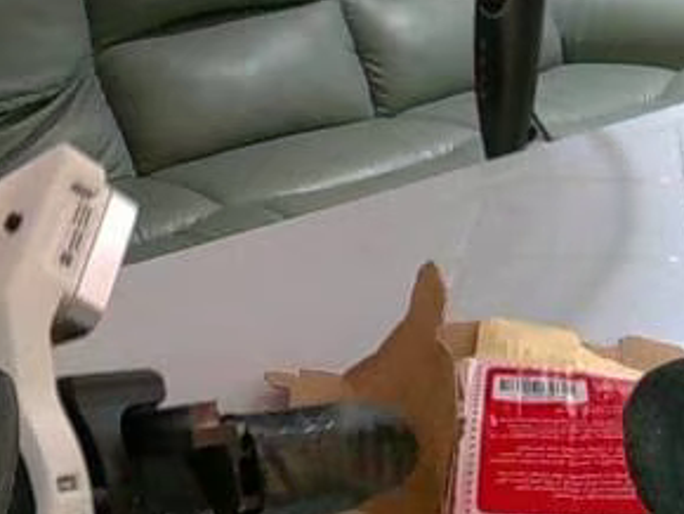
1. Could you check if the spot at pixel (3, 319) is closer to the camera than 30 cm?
yes
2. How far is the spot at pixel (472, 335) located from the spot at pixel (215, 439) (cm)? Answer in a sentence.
That's roughly 18.6 cm.
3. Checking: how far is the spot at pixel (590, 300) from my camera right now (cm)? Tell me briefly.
About 45.0 cm.
